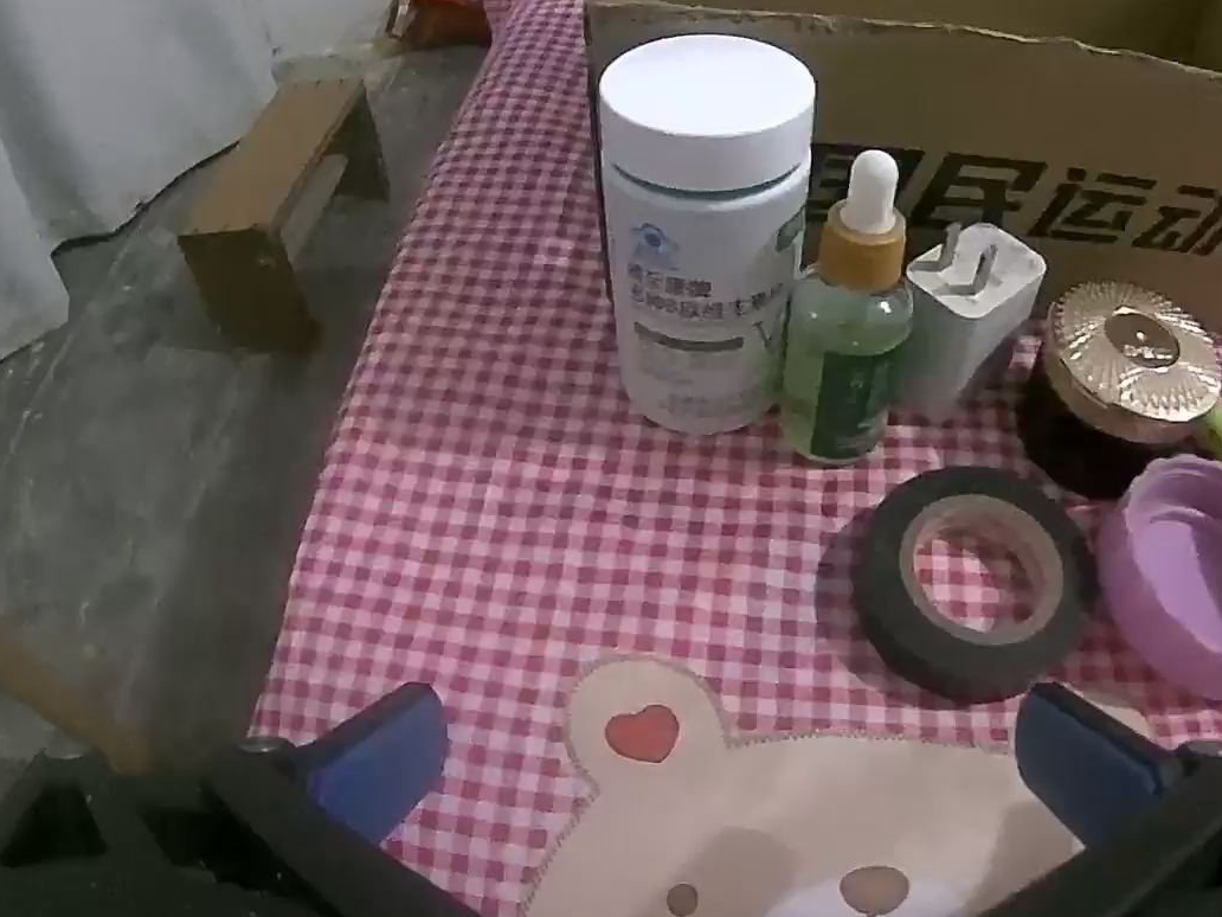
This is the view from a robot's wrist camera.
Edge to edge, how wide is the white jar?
About 4.8 cm.

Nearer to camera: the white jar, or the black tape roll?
The white jar.

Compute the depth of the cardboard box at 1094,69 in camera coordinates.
About 21.1 cm.

